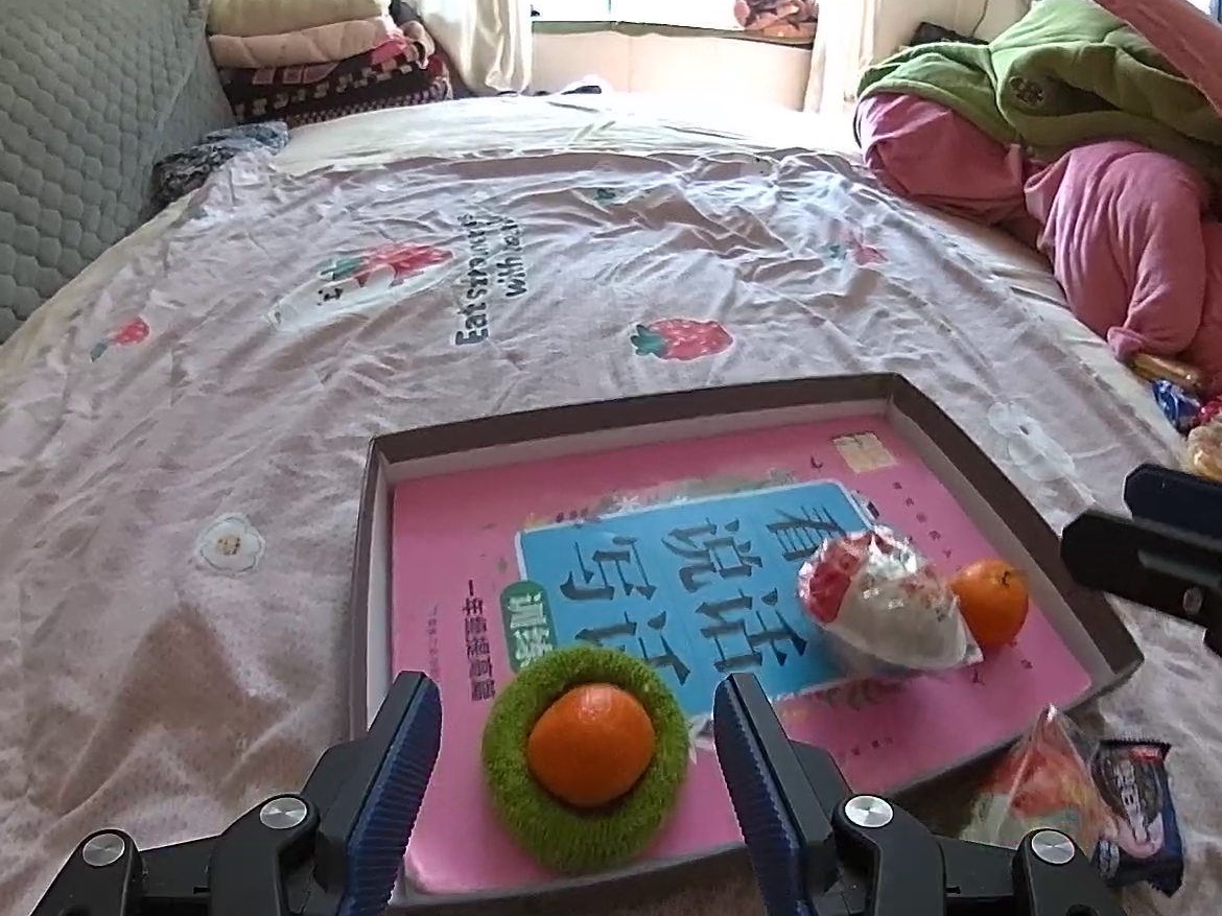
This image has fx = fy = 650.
Query: Relative to the wrapped egg-shaped snack, is steering to the right a move away from or toward it?
Result: Toward.
Query: Which side, left or right, should the arm veer to deliberately nudge the wrapped egg-shaped snack?
Result: Right.
